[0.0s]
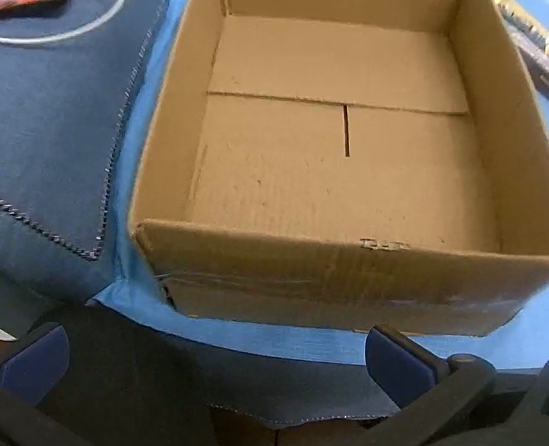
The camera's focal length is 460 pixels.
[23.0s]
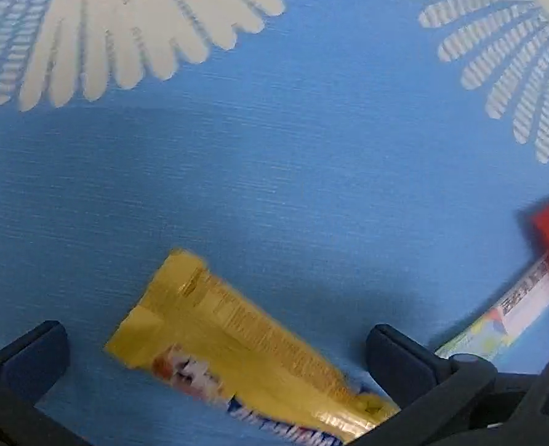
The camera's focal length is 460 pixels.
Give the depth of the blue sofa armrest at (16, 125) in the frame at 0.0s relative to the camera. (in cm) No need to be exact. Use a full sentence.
Measured from the camera, the blue sofa armrest at (16, 125) in the frame at 0.0s is 28 centimetres away.
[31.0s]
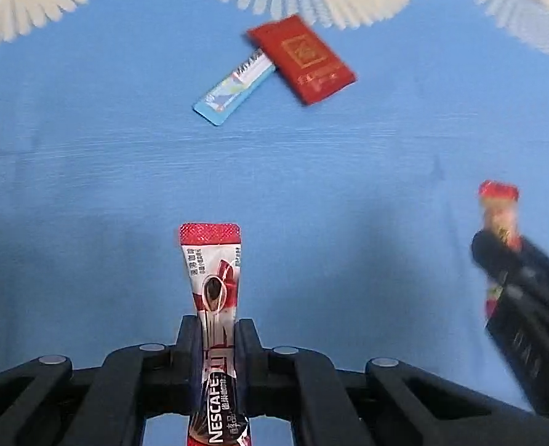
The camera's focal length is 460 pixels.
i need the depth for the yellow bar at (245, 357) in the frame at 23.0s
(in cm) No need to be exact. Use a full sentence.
Relative to the camera, the yellow bar at (245, 357) in the frame at 23.0s sits at a depth of 13 centimetres.
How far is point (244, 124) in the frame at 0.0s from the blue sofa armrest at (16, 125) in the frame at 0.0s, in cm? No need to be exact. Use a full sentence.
The distance separating point (244, 124) in the frame at 0.0s and the blue sofa armrest at (16, 125) in the frame at 0.0s is roughly 20 centimetres.
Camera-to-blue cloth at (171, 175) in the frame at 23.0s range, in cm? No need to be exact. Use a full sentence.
Seen from the camera, the blue cloth at (171, 175) in the frame at 23.0s lies at a depth of 16 centimetres.
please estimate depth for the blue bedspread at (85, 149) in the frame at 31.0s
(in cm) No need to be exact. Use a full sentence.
From the look of it, the blue bedspread at (85, 149) in the frame at 31.0s is 29 centimetres from the camera.
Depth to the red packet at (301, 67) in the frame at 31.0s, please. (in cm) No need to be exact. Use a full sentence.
The range from the camera to the red packet at (301, 67) in the frame at 31.0s is 33 centimetres.
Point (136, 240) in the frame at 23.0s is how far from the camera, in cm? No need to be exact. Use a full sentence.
The depth of point (136, 240) in the frame at 23.0s is 15 centimetres.
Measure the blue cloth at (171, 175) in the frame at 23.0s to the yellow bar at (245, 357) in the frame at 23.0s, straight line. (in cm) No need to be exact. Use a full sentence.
The actual distance between the blue cloth at (171, 175) in the frame at 23.0s and the yellow bar at (245, 357) in the frame at 23.0s is close to 7 centimetres.
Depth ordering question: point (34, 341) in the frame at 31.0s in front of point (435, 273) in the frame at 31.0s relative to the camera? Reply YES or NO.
YES
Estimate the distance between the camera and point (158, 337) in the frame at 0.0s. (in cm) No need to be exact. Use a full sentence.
The camera's distance to point (158, 337) in the frame at 0.0s comes out to 35 centimetres.
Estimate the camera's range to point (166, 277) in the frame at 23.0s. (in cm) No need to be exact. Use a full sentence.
The scene depth at point (166, 277) in the frame at 23.0s is 13 centimetres.
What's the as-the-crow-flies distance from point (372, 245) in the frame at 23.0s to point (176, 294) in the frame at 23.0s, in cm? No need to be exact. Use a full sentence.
A straight line from point (372, 245) in the frame at 23.0s to point (176, 294) in the frame at 23.0s would be 7 centimetres long.
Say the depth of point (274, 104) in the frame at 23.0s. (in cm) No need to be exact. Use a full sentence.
From where the picture was taken, point (274, 104) in the frame at 23.0s is about 17 centimetres away.
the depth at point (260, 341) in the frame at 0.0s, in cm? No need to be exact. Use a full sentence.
From the lens, point (260, 341) in the frame at 0.0s is about 35 centimetres away.
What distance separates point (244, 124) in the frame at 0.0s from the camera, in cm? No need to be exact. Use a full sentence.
Seen from the camera, point (244, 124) in the frame at 0.0s lies at a depth of 41 centimetres.
